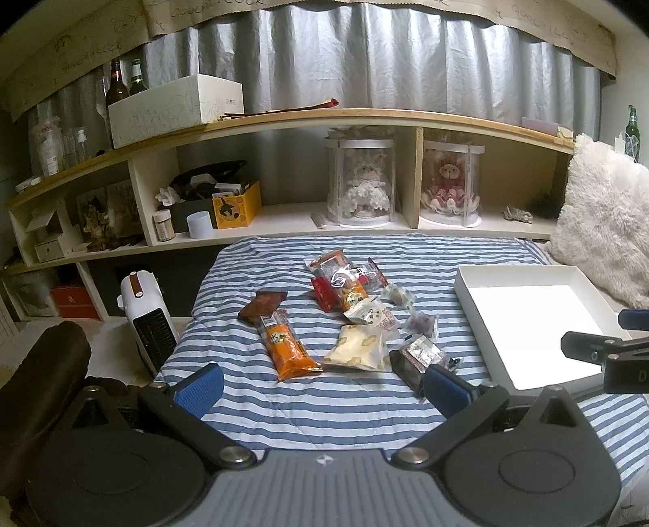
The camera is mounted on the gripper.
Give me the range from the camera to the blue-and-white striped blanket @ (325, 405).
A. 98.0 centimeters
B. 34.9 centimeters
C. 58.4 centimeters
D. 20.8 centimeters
B.

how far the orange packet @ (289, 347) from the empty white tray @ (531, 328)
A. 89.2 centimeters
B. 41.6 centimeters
B.

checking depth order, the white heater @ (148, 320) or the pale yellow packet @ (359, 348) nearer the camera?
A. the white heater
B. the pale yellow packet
B.

